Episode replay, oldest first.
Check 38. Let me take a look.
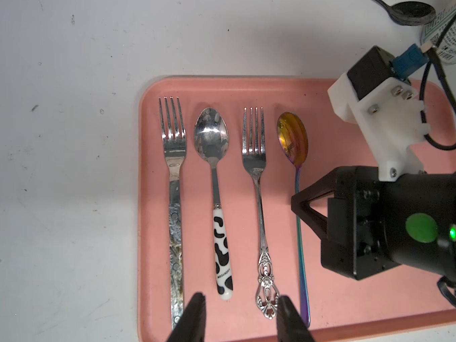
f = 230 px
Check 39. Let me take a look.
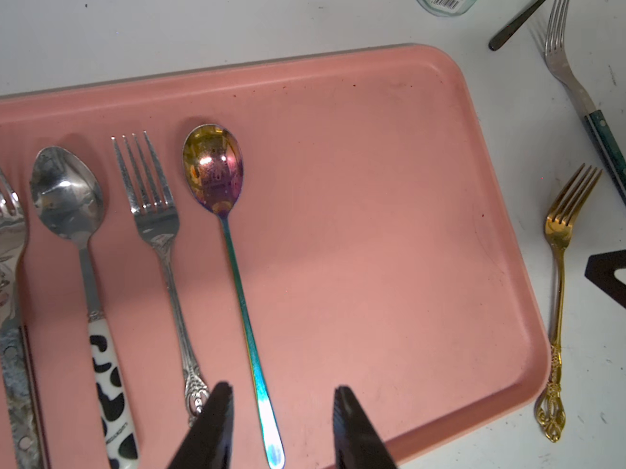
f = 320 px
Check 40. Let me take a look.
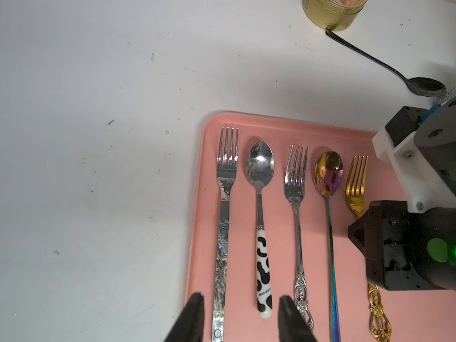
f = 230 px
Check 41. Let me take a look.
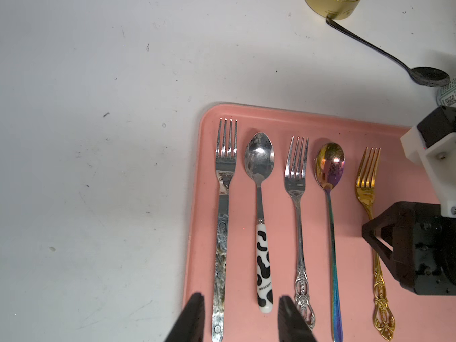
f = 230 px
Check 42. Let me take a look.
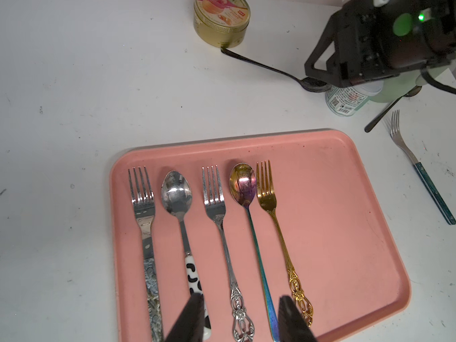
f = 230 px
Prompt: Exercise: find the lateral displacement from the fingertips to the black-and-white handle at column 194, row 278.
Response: 56 mm left

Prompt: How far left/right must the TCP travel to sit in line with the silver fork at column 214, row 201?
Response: 39 mm left

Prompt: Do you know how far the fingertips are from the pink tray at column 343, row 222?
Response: 297 mm

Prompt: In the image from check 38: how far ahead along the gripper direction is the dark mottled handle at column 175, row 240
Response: 111 mm

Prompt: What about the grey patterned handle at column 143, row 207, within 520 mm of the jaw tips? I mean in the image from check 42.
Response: yes

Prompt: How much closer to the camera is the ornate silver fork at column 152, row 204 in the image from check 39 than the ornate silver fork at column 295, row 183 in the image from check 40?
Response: 77 mm

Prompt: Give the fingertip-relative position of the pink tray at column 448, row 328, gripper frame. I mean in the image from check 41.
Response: 241 mm right, 182 mm down and 98 mm forward

